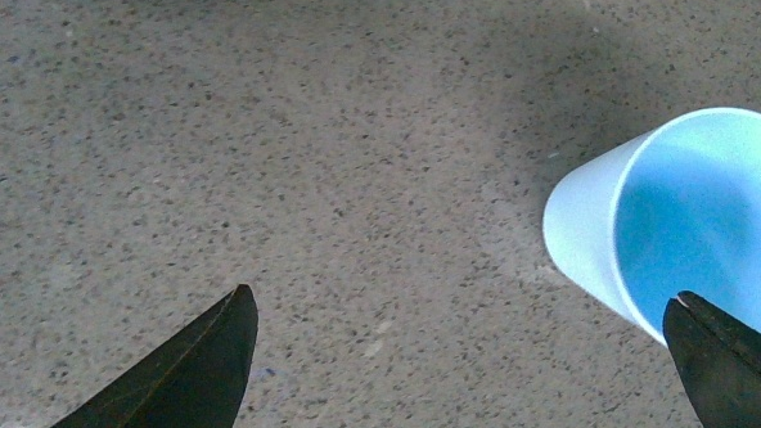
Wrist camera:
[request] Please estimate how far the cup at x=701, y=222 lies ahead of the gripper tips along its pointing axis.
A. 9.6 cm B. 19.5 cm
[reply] A. 9.6 cm
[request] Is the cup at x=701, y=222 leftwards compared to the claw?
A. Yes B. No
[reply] B. No
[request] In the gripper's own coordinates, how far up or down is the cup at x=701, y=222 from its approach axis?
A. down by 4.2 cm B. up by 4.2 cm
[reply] A. down by 4.2 cm
